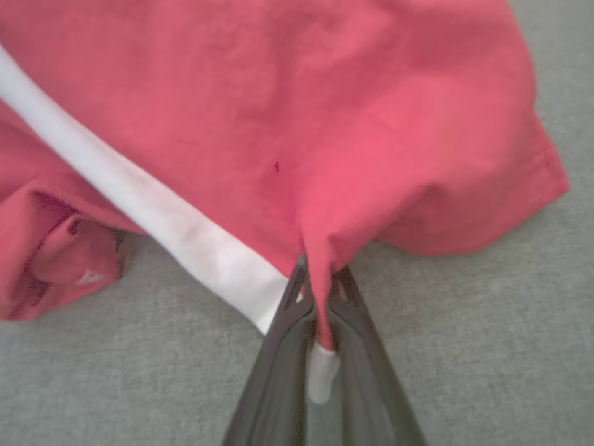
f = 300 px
Please determine how far apart the surface at x=324, y=223 and the surface at x=460, y=148 are. Round it. Answer: 5 cm or so.
How far does the camera sit from the surface at x=324, y=223? Round it. Answer: The surface at x=324, y=223 sits about 9 cm away.
Which one's nearer, the surface at x=460, y=148 or the surface at x=249, y=21? Answer: It's the surface at x=460, y=148.
Does the gap between the lens and the surface at x=186, y=157 exceed 5 cm? (Y/N) Answer: Y.
Distance of the surface at x=22, y=175 from the lens? Round it. Answer: Roughly 10 cm.
